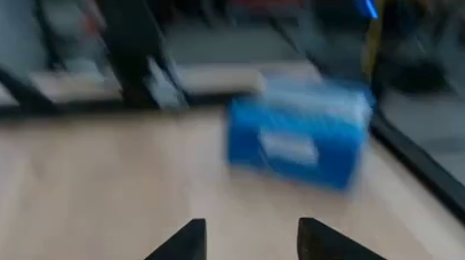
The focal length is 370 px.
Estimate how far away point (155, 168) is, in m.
0.479
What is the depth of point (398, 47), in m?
2.895
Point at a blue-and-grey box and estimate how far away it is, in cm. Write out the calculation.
Position in the image: (301, 133)
Opposite edges: (229, 109), (366, 141)
Apparent span = sqrt((366 - 229)^2 + (141 - 109)^2) = 141 px
True span: about 16.8 cm
Depth = focal length * true span / apparent span = 370 * 16.8 / 141 = 44.1 cm
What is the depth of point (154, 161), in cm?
49.3
